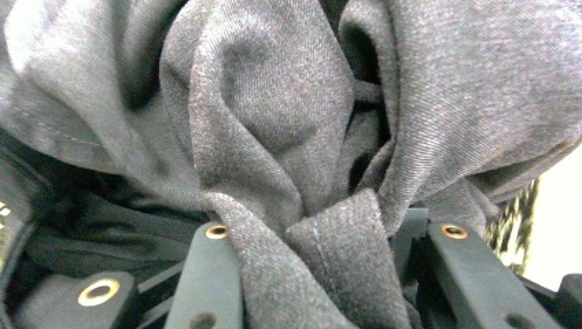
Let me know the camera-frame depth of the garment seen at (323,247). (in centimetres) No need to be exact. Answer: 7cm.
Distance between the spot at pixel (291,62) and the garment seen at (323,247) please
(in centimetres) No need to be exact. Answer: 5cm.
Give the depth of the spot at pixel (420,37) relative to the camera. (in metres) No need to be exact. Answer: 0.07m.
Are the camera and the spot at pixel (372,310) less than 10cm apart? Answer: Yes.
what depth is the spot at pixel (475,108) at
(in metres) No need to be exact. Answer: 0.07m.
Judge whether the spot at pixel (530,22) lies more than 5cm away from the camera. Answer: Yes.
